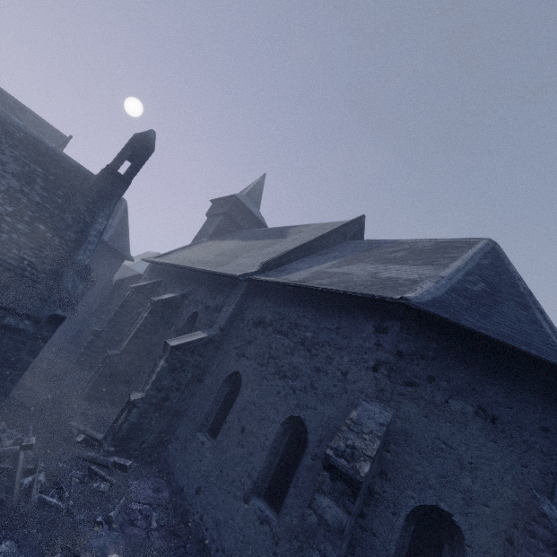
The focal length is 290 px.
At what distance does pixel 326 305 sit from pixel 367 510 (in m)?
4.46

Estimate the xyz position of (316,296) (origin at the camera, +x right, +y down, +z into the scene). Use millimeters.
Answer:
(1119, 531, 8499)

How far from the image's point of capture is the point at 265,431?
23.5 ft

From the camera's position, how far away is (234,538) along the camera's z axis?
6245mm

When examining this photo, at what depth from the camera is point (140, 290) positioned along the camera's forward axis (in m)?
16.5

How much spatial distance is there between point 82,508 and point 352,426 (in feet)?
21.2

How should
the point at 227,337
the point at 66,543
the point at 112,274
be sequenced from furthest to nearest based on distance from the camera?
the point at 112,274, the point at 227,337, the point at 66,543

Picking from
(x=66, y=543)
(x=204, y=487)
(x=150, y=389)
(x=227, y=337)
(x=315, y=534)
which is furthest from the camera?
(x=227, y=337)

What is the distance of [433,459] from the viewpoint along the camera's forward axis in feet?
17.8

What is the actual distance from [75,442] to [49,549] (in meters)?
3.40

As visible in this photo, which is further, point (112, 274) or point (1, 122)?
point (112, 274)

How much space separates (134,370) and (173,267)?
6.53 meters

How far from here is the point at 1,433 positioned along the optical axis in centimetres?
664

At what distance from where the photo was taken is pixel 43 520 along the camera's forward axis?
19.1ft

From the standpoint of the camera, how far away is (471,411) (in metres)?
5.65

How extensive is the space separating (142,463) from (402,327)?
8.84 metres

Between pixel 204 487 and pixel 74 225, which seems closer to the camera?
pixel 204 487

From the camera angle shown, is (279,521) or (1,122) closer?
(279,521)

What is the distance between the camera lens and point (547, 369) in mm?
5726

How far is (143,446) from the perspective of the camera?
897 cm

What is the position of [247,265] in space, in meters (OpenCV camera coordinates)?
(-1.34, -0.58, 12.28)

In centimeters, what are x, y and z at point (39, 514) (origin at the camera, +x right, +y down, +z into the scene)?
(-499, 493, 601)

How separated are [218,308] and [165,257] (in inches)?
439
